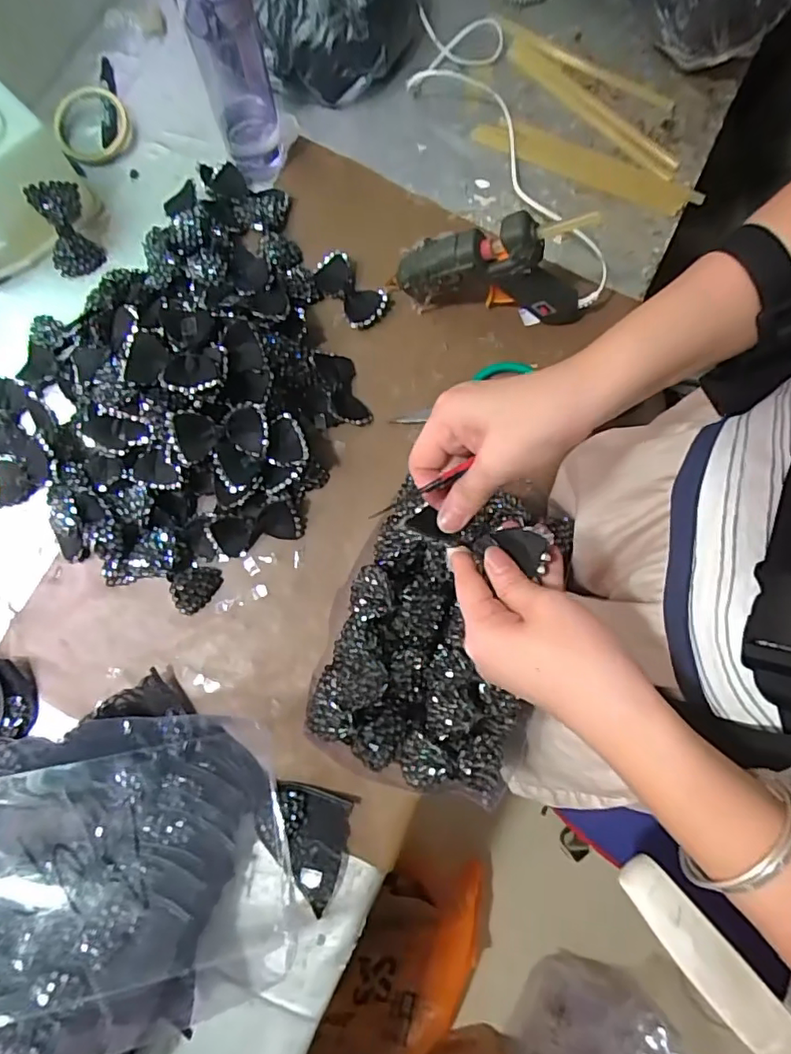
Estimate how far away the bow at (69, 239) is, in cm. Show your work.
Edges: (48, 181), (87, 275)
Real size ~ 11.7 cm
Apparent size = sqrt((87 - 48)**2 + (275 - 181)**2) = 102 px
Focal length ~ 560 px
Depth = focal length * real size / apparent size = 560 * 11.7 / 102 = 64.2 cm
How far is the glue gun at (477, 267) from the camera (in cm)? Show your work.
Edges: (396, 272), (579, 298)
Real size ~ 19.7 cm
Apparent size = sqrt((579 - 396)**2 + (298 - 272)**2) = 185 px
Depth = focal length * real size / apparent size = 560 * 19.7 / 185 = 59.6 cm
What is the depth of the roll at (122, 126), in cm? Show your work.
Edges: (91, 85), (91, 167)
Real size ~ 10.1 cm
Apparent size = 167 - 85 = 82 px
Depth = focal length * real size / apparent size = 560 * 10.1 / 82 = 69.0 cm
